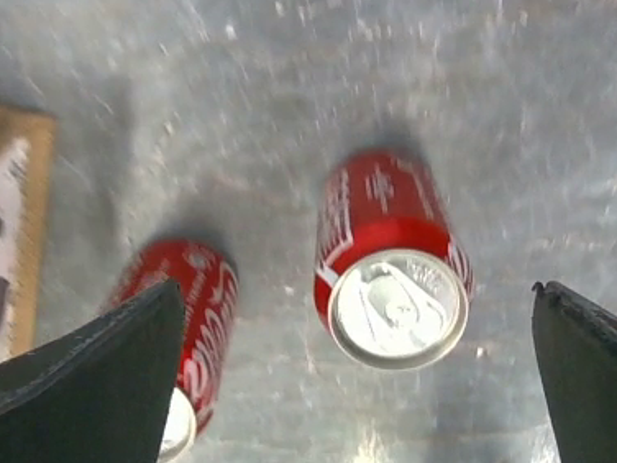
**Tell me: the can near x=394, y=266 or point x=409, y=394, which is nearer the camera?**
The can near x=394, y=266

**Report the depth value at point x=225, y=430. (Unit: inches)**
Approximately 16.3 in

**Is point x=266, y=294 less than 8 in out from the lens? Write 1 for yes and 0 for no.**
0

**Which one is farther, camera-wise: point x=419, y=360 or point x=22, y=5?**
Point x=22, y=5

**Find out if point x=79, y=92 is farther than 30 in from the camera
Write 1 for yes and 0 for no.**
0

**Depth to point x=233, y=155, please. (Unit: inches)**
Approximately 13.4 in

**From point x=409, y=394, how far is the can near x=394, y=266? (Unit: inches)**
Approximately 7.4 in

